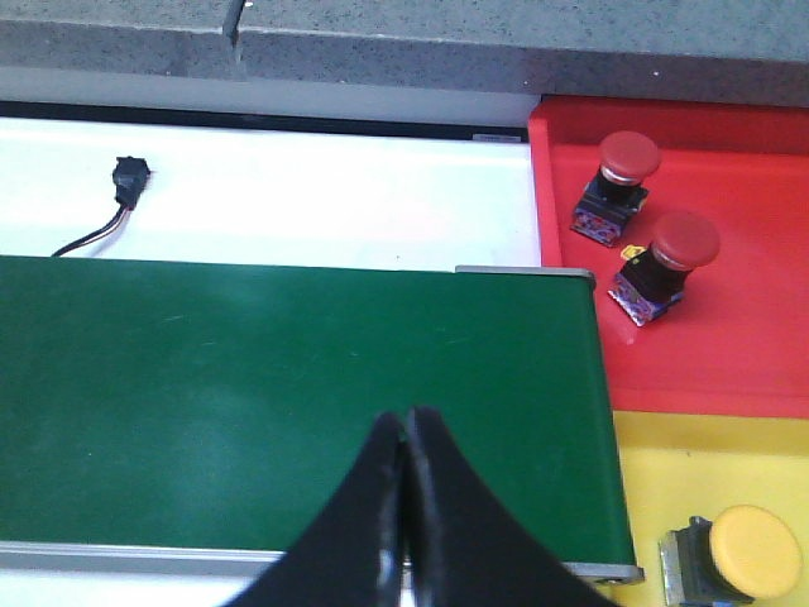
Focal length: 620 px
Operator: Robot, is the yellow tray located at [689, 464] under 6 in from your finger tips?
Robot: no
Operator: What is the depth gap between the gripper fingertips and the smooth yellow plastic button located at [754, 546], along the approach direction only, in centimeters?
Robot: 11.3 cm
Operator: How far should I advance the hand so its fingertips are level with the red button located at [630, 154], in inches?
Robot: 11.5 in
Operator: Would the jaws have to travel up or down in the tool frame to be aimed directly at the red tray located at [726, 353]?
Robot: down
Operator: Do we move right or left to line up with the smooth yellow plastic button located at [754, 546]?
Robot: right
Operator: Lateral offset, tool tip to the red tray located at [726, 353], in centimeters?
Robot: right: 20.1 cm
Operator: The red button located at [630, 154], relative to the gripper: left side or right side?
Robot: right
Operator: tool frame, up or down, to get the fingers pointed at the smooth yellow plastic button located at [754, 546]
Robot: down
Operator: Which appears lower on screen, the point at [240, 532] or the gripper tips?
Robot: the point at [240, 532]
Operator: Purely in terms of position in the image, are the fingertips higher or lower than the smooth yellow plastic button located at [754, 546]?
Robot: higher
